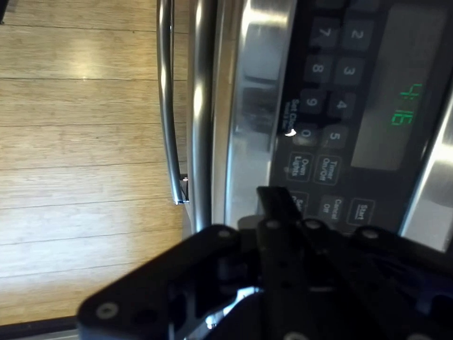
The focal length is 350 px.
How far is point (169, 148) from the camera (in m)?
0.670
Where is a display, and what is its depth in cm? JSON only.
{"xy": [415, 21], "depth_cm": 18.0}
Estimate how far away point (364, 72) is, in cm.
19.1
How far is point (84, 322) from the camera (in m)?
0.080
